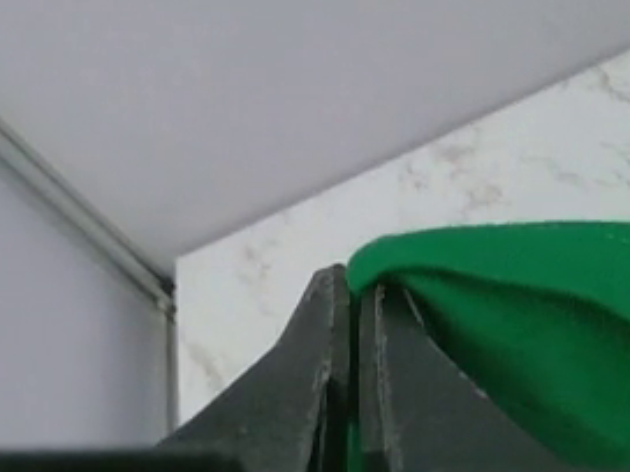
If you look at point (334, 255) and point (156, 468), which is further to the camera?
point (334, 255)

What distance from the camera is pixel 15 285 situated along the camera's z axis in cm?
79.9

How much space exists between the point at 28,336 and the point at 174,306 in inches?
8.19

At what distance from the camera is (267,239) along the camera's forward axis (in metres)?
0.938

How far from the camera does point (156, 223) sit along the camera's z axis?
3.119ft

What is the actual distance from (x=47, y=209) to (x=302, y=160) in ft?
0.817

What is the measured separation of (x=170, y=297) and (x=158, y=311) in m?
0.019

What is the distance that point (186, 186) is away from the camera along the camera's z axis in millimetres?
919

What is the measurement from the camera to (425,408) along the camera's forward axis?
8.5 centimetres

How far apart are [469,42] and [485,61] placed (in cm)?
3.0

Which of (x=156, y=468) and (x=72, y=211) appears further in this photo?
(x=72, y=211)

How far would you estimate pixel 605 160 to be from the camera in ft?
2.590

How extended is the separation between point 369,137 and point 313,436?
83.1 centimetres

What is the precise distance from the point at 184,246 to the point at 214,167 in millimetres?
117

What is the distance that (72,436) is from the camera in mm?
795

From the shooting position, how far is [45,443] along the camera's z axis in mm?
759

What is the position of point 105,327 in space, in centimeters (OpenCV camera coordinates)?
(-20.2, 8.7, 90.4)

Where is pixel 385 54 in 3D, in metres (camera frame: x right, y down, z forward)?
(0.065, -0.168, 0.825)

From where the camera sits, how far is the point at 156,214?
942 mm

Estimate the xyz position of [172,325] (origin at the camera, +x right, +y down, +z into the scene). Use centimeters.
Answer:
(-14.7, 9.1, 96.8)
